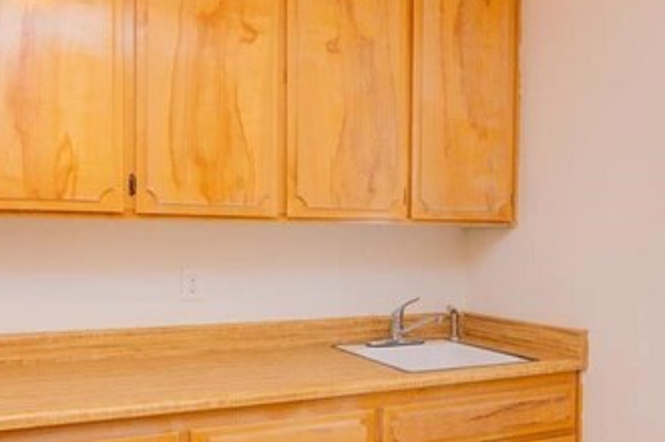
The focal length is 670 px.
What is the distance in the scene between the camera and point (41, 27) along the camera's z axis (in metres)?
1.84

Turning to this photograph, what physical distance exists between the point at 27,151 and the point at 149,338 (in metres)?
0.73

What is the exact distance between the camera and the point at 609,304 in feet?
7.08

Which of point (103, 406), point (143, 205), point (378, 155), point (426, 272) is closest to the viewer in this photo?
point (103, 406)

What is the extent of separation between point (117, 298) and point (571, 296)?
1549mm

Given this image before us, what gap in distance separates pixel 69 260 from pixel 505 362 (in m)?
1.47

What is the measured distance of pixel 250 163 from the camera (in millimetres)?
2094

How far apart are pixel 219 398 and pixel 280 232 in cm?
90

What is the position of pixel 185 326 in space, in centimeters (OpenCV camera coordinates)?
(-51, 37, 228)

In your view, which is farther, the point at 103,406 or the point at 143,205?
the point at 143,205

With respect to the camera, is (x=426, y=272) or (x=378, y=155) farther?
(x=426, y=272)

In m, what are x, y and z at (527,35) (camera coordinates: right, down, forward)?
(0.72, -0.68, 2.55)

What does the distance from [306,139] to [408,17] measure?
1.91 ft

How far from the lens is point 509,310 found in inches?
101

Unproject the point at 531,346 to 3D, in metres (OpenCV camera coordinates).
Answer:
(0.73, 0.46, 2.42)

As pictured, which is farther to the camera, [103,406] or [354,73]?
[354,73]

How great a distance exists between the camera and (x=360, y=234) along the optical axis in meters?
2.63

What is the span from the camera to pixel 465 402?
204cm

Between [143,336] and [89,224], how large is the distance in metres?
0.41

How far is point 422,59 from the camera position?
2.37 metres

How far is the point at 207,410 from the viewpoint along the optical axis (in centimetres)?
168

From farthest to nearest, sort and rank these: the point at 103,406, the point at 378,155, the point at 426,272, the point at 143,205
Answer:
the point at 426,272, the point at 378,155, the point at 143,205, the point at 103,406

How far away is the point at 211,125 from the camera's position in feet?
6.72
